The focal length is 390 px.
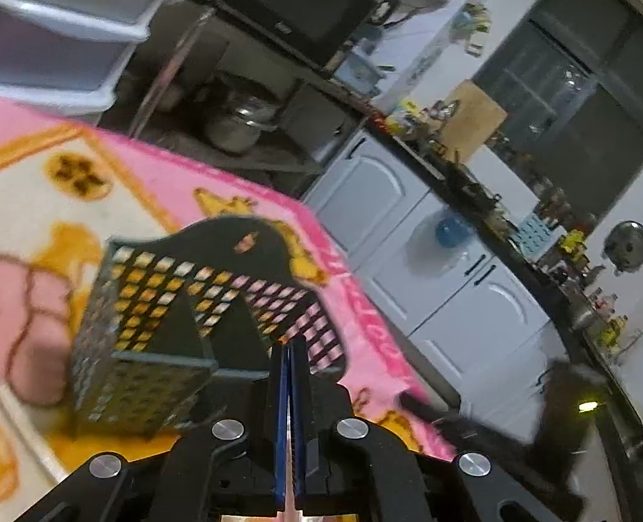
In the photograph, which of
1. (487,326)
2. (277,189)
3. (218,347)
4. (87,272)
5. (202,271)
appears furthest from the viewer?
(277,189)

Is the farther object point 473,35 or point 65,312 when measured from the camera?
point 473,35

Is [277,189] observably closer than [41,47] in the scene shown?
No

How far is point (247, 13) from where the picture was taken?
69.7cm

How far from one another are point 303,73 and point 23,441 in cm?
108.3

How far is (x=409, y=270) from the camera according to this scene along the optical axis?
1.765m

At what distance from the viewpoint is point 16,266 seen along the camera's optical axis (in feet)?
0.828

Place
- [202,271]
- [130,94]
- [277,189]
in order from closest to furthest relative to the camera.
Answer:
[202,271] → [130,94] → [277,189]

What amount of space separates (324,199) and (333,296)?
51.17 inches

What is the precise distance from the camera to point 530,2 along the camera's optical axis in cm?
170.9

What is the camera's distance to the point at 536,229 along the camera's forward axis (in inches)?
77.72

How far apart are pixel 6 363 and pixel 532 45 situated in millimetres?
2731

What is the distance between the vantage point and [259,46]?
79.0 cm

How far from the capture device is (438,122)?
1.931 m

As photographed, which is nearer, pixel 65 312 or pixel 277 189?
pixel 65 312

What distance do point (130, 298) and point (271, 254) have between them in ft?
0.335

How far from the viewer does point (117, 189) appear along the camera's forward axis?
42.1 cm

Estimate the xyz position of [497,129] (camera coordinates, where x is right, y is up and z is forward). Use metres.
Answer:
(1.050, 0.765, 2.036)

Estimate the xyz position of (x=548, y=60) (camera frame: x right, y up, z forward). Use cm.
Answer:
(145.5, 123.4, 189.5)

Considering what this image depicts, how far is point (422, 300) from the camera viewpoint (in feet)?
5.810

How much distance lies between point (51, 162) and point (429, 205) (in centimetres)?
152.8

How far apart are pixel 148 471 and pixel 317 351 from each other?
0.240 m

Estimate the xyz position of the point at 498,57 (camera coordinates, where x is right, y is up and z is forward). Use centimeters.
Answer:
(112.6, 124.3, 199.2)
